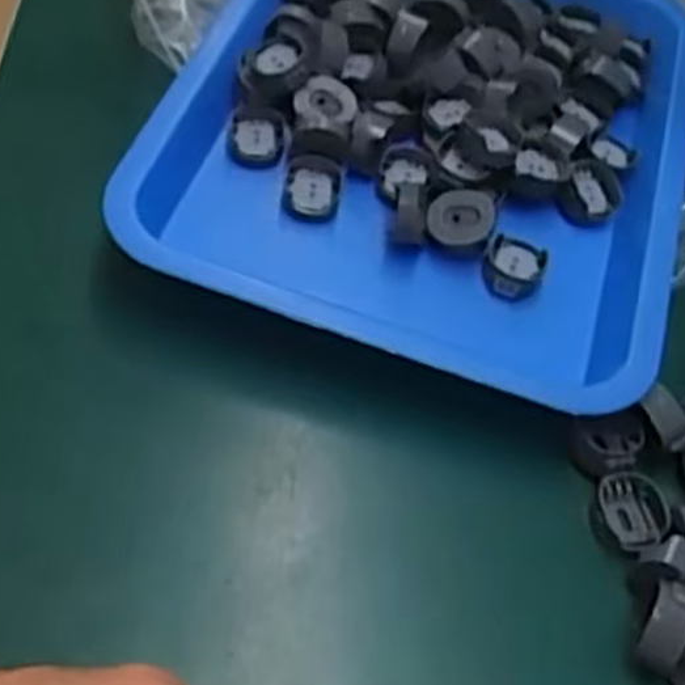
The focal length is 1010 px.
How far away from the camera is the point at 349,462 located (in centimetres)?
38.2

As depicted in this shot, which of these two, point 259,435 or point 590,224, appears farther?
point 590,224

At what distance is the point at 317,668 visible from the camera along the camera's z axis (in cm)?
34.1

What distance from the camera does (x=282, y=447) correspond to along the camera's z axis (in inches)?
15.17

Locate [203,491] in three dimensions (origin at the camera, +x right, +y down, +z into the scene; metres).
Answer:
(-0.051, 0.055, 0.375)

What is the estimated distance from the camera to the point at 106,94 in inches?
19.31

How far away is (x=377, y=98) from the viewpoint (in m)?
0.465

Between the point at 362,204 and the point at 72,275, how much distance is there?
12.9 cm

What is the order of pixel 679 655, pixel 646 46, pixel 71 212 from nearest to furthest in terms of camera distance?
pixel 679 655, pixel 71 212, pixel 646 46

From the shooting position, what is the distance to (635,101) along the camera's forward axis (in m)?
0.496

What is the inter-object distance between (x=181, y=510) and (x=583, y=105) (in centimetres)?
27.7

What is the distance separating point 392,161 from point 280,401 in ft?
0.418

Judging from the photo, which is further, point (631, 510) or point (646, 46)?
point (646, 46)

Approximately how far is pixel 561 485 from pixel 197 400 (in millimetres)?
142

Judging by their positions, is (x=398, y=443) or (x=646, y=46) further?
(x=646, y=46)

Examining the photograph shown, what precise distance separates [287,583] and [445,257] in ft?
0.508

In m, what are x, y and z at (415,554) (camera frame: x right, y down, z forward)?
(0.026, 0.075, 0.365)

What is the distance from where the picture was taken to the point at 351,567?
0.362m

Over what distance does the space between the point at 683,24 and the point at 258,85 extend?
0.739ft

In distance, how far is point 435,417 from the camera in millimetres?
387

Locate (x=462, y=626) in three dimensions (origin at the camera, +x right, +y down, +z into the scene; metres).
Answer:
(0.041, 0.097, 0.353)

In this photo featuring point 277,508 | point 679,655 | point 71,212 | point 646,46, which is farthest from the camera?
point 646,46

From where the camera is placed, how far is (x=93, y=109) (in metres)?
0.486
